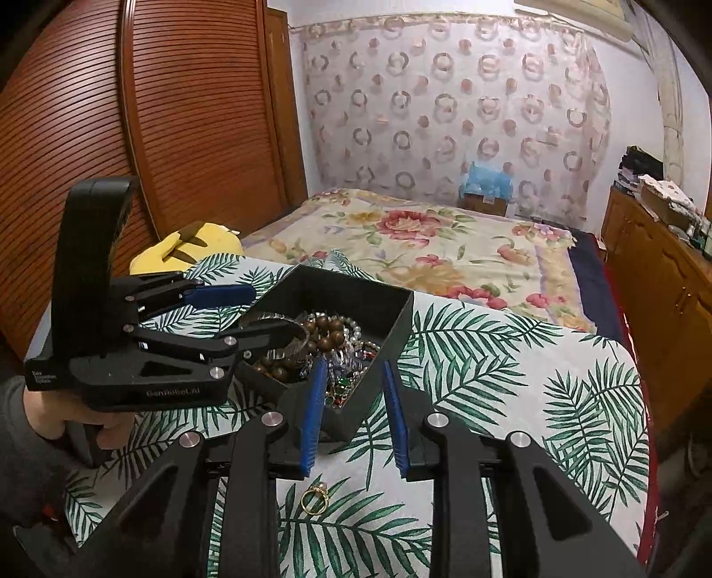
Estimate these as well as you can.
What distance is point column 291, row 375 from the camera at? (Unit: inches) Reply in plain English. Maybe 8.8 inches.
Okay, point column 402, row 487 versus point column 299, row 118: which one's closer to the camera? Reply in plain English. Point column 402, row 487 is closer to the camera.
Compute the depth of point column 324, row 130 in camera coordinates. (Unit: inches) Reply in plain English. Its depth is about 75.7 inches.
Tell me which of point column 209, row 375 and point column 515, row 333 sits nearer to the lens. Reply in plain English. Looks like point column 209, row 375.
Camera-to-point column 515, row 100 range? (Unit: inches) Reply in plain English. I'd estimate 47.8 inches.
